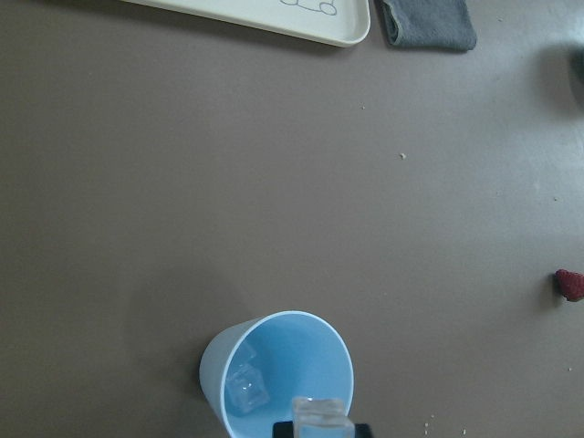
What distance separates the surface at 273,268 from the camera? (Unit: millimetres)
316 millimetres.
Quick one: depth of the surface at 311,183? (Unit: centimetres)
Estimated at 34.6 centimetres.
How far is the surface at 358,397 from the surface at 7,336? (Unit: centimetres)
About 23.9 centimetres.
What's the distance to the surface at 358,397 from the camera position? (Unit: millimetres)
Close to 327 millimetres.
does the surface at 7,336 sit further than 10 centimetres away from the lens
yes
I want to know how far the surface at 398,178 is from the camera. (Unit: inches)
The camera is 15.3 inches from the surface at 398,178.
